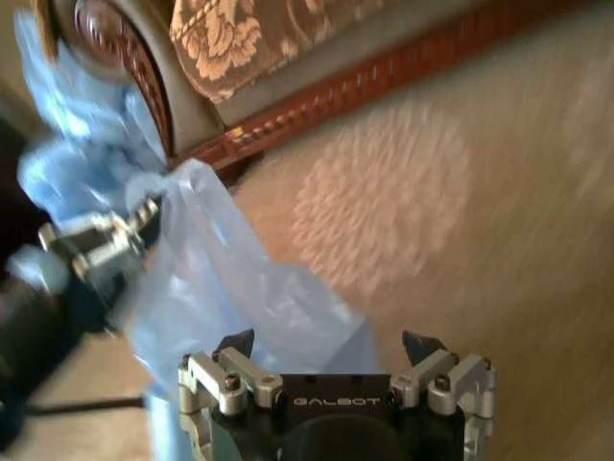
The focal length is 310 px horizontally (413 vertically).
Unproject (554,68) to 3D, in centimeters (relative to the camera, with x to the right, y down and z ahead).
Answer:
(53.0, -27.1, 66.6)

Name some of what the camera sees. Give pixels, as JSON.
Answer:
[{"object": "bag", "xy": [225, 288]}]

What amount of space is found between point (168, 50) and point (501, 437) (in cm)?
90.9

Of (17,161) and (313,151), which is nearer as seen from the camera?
(313,151)

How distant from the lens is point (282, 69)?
0.776m

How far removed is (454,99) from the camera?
771mm

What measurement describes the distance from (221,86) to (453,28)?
536 millimetres

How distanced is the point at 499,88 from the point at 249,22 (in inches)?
22.63

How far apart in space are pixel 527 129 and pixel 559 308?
307 millimetres

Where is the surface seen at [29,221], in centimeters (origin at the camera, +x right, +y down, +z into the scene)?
(-167.9, -6.8, 185.5)

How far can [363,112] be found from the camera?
919mm

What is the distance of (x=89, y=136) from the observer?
119.5 centimetres

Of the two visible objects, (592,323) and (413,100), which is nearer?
(592,323)

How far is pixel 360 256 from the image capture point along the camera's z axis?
2.253 ft

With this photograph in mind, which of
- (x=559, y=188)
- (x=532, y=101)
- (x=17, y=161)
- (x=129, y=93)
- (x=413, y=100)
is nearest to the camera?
(x=559, y=188)

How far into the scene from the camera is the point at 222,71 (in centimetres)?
72.0

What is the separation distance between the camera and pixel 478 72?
0.770 m

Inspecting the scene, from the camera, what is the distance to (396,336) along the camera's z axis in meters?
0.563
